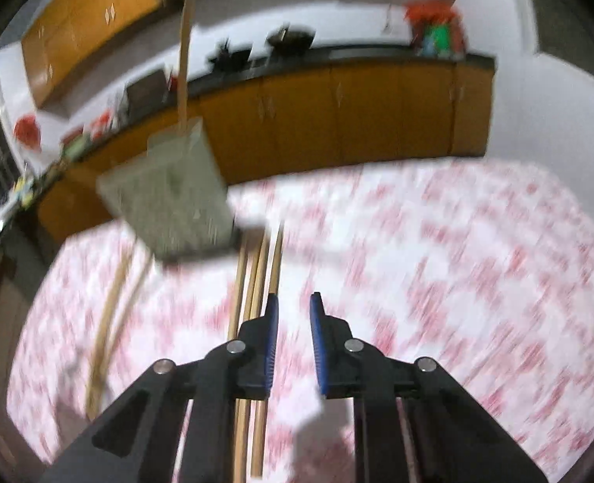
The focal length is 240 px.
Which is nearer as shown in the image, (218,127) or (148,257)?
(148,257)

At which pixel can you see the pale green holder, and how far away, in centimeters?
(170, 198), 21.2 centimeters

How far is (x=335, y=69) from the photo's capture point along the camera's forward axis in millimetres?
1013

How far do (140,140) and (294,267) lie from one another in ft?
5.000

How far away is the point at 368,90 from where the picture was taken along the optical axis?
3.586ft

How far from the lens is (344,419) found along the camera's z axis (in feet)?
0.456

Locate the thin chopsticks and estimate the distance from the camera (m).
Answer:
(256, 284), 0.243 m

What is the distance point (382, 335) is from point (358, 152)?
1382 mm

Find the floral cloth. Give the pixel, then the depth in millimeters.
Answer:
(452, 261), 218 millimeters

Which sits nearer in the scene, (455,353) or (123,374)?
(455,353)

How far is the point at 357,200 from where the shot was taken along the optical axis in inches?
12.44

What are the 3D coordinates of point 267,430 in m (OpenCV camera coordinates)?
(-0.022, 0.144, 0.141)

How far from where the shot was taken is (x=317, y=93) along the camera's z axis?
111.3cm

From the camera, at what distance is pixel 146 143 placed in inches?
47.96

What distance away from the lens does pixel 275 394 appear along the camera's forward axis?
0.163m

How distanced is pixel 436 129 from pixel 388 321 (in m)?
1.536

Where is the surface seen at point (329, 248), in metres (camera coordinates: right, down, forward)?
(0.036, 0.007, 0.265)

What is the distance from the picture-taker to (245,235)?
11.95 inches

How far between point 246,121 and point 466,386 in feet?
4.594

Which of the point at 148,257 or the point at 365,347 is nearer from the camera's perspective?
the point at 365,347
